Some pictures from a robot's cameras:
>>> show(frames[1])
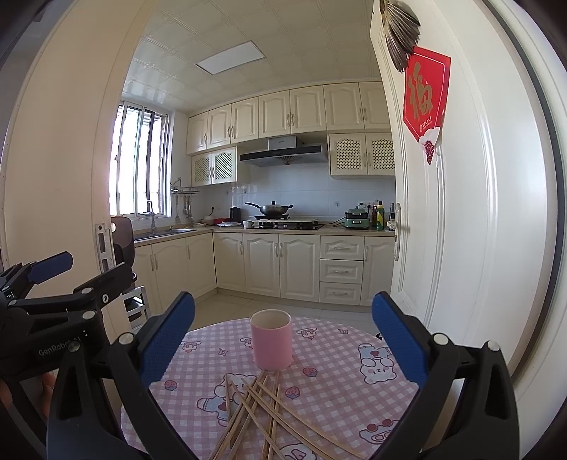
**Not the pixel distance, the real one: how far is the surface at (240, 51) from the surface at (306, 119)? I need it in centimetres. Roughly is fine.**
approximately 97 cm

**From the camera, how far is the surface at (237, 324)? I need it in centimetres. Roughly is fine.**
approximately 56 cm

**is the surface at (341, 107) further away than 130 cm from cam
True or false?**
true

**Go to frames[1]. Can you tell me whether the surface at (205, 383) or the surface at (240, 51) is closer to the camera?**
the surface at (205, 383)

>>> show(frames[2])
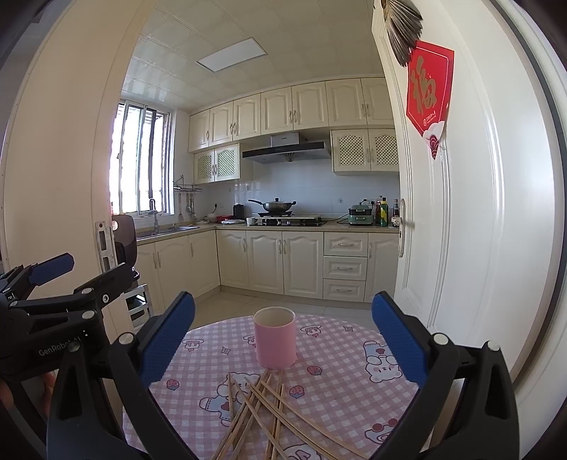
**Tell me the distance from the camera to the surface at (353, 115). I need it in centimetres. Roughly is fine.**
approximately 184 cm

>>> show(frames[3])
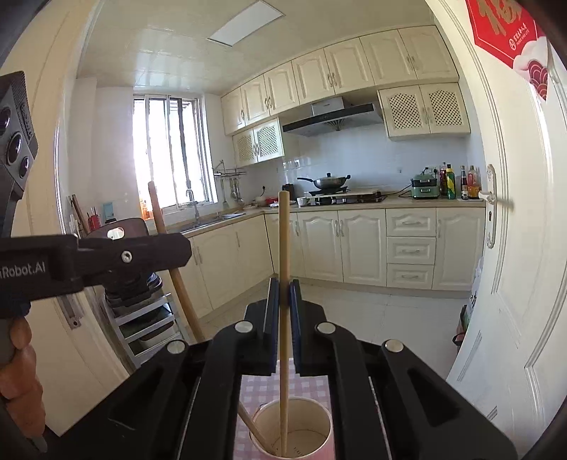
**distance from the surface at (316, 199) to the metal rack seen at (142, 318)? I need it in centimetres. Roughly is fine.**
approximately 174 cm

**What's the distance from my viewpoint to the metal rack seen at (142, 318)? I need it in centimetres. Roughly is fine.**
approximately 73 cm

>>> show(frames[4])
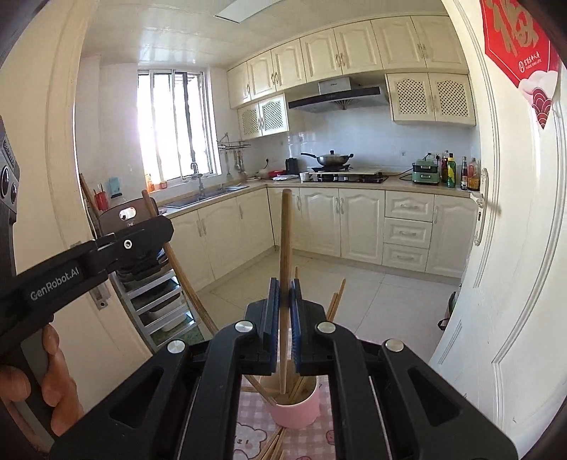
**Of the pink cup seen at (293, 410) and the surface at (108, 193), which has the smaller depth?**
the pink cup seen at (293, 410)

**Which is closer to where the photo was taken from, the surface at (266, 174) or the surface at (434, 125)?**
the surface at (434, 125)

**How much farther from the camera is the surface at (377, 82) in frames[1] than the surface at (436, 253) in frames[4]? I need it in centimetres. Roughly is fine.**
28 cm

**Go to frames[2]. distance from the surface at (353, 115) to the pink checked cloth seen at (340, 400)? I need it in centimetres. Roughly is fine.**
approximately 217 cm

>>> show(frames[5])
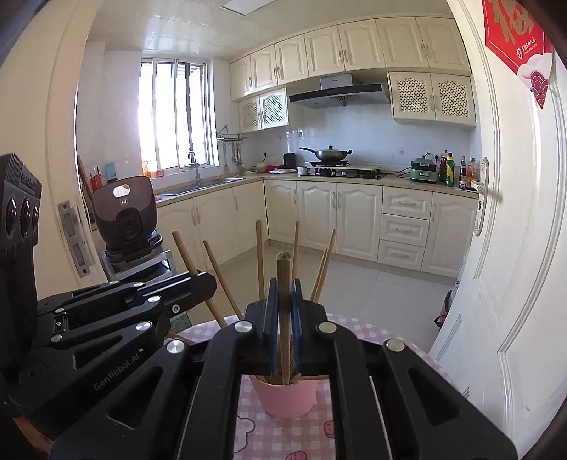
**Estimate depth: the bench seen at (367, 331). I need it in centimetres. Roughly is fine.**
approximately 35 cm

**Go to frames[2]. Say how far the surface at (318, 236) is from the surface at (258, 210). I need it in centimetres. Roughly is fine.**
approximately 105 cm

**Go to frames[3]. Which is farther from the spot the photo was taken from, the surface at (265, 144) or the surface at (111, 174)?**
the surface at (265, 144)

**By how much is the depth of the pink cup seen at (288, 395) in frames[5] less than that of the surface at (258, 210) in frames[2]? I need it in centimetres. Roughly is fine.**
257 cm

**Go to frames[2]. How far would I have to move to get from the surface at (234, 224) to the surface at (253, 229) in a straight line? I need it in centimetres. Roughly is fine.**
approximately 29 cm

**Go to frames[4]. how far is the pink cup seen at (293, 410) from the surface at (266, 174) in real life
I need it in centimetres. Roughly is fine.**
approximately 266 cm

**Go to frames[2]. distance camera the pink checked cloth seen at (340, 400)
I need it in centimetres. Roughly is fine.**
approximately 27 cm

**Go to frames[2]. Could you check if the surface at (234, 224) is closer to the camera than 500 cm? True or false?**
true

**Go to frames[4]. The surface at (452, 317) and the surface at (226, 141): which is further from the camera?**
the surface at (226, 141)

